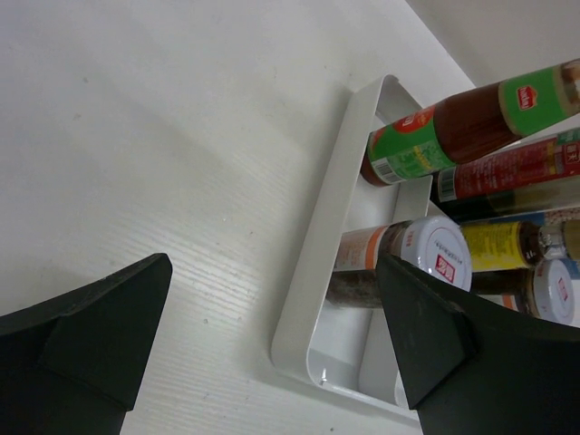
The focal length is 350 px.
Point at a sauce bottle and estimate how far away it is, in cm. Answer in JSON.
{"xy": [478, 121], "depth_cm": 24.3}
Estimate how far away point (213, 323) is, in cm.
23.0
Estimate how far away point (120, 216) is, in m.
0.208
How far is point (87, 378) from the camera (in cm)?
8.9
